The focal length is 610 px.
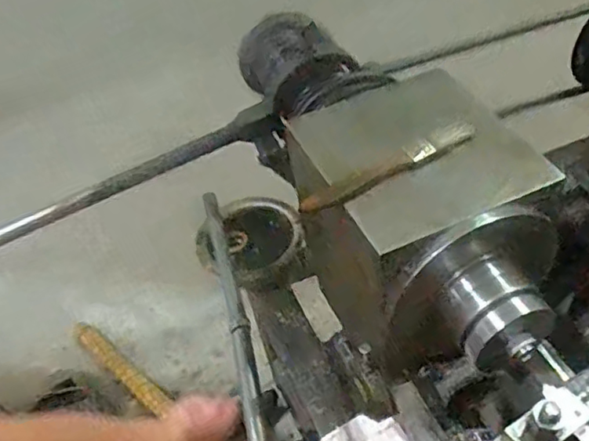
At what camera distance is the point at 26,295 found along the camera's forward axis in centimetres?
186.9

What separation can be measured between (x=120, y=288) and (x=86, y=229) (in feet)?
0.78

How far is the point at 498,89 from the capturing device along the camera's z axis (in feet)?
2.31

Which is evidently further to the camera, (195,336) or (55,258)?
(55,258)

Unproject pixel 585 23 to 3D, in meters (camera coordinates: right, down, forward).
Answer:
(0.343, -0.233, 0.711)

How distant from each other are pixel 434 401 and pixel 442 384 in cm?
2.0

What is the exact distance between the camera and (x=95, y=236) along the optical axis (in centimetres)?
179.7

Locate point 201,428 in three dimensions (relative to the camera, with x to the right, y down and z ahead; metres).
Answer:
(-0.094, 0.210, 0.613)

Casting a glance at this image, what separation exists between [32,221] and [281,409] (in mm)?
340

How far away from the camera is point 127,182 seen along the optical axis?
618 millimetres

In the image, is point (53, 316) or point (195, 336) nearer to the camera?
point (195, 336)

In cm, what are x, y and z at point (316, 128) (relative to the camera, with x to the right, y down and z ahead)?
(2.0, -8.4, 56.1)

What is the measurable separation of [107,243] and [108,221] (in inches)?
3.23

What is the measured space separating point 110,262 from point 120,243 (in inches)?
2.45

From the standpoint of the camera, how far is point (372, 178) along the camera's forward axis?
45.4 centimetres

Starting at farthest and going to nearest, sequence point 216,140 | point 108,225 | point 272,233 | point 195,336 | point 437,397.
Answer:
1. point 108,225
2. point 195,336
3. point 272,233
4. point 216,140
5. point 437,397

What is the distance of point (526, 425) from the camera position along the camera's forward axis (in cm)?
36.7

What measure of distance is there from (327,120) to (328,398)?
12.74 inches

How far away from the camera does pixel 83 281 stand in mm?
1877

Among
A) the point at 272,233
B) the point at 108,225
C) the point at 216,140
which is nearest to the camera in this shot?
the point at 216,140

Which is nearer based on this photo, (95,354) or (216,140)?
(216,140)

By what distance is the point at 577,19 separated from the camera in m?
0.70

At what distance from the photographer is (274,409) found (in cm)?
71.4
